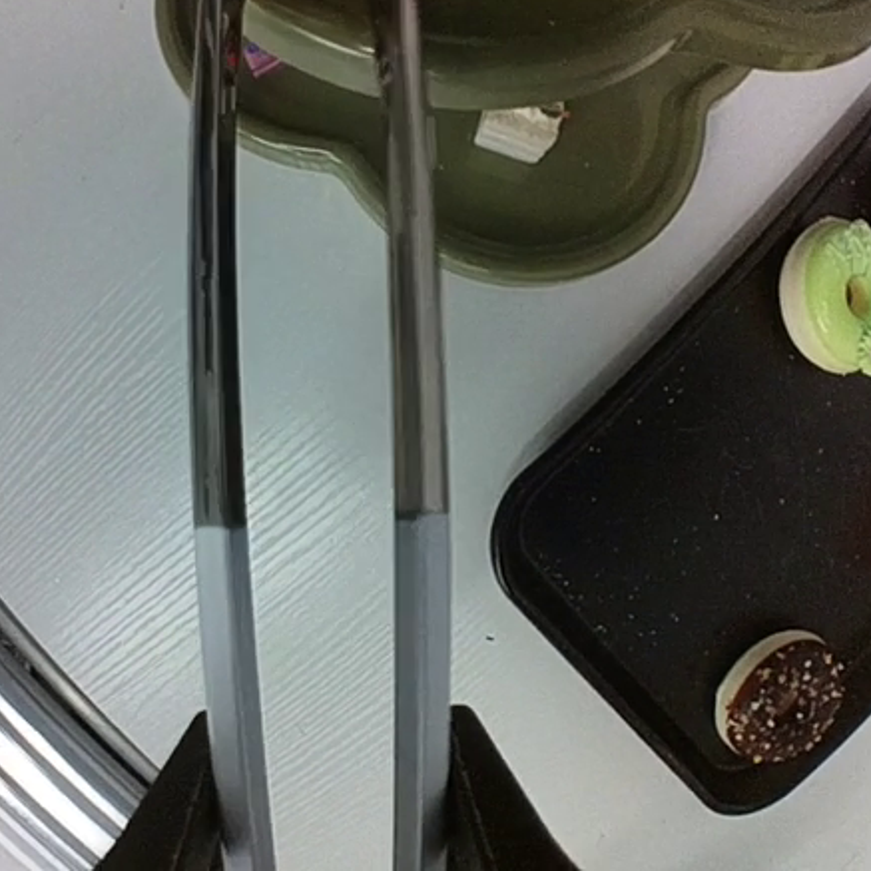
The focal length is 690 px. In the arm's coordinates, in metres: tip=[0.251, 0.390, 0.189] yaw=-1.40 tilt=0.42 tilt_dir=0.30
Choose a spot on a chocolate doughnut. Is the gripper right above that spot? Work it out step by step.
Chocolate doughnut: at (782, 696)
Spot straight below the gripper: (361, 496)
Offset right in the image ≈ 0.196 m
Offset up in the image ≈ -0.098 m
Image right, in the arm's axes = (cos(yaw), sin(yaw)) = (cos(-1.40), sin(-1.40)) = (0.170, -0.985)
Image up, in the arm's axes = (-sin(yaw), cos(yaw)) = (0.985, 0.170)
Move = offset right × image right + offset up × image up = 0.196 × (0.170, -0.985) + (-0.098) × (0.985, 0.170) = (-0.063, -0.210) m
Goal = tip + move = (0.251, 0.390) + (-0.063, -0.210) = (0.188, 0.180) m
Distance to move = √((-0.063)² + (-0.210)²) = 0.219 m
Lined up (within 0.02 m)? 0.219 ≥ 0.02, so no
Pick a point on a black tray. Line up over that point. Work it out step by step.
Black tray: at (654, 553)
Spot straight below the gripper: (361, 496)
Offset right in the image ≈ 0.132 m
Offset up in the image ≈ -0.030 m
Image right, in the arm's axes = (cos(yaw), sin(yaw)) = (cos(-1.40), sin(-1.40)) = (0.170, -0.985)
Image up, in the arm's axes = (-sin(yaw), cos(yaw)) = (0.985, 0.170)
Move = offset right × image right + offset up × image up = 0.132 × (0.170, -0.985) + (-0.030) × (0.985, 0.170) = (-0.007, -0.135) m
Goal = tip + move = (0.251, 0.390) + (-0.007, -0.135) = (0.244, 0.255) m
Distance to move = √((-0.007)² + (-0.135)²) = 0.135 m
Lined up before moving (within 0.02 m)? 0.135 ≥ 0.02, so no
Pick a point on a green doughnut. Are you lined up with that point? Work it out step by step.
Green doughnut: at (846, 295)
Spot straight below the gripper: (361, 496)
Offset right in the image ≈ 0.220 m
Offset up in the image ≈ 0.086 m
Image right, in the arm's axes = (cos(yaw), sin(yaw)) = (cos(-1.40), sin(-1.40)) = (0.170, -0.985)
Image up, in the arm's axes = (-sin(yaw), cos(yaw)) = (0.985, 0.170)
Move = offset right × image right + offset up × image up = 0.220 × (0.170, -0.985) + 0.086 × (0.985, 0.170) = (0.122, -0.202) m
Goal = tip + move = (0.251, 0.390) + (0.122, -0.202) = (0.373, 0.188) m
Distance to move = √(0.122² + (-0.202)²) = 0.236 m
Lined up (within 0.02 m)? 0.236 ≥ 0.02, so no
